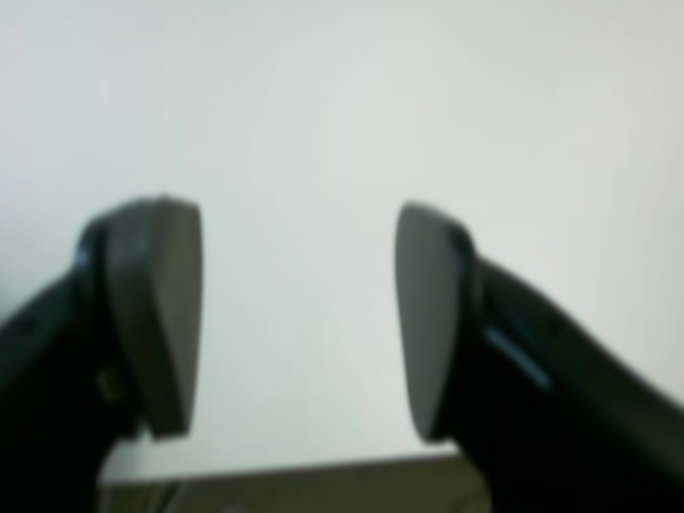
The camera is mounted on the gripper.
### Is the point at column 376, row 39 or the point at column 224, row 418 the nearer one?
the point at column 224, row 418

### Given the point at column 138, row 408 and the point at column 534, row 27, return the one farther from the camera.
the point at column 534, row 27

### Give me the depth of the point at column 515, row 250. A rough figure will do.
around 22 centimetres

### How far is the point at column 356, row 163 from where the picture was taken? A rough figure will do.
around 21 centimetres

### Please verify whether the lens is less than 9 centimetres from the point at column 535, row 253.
no

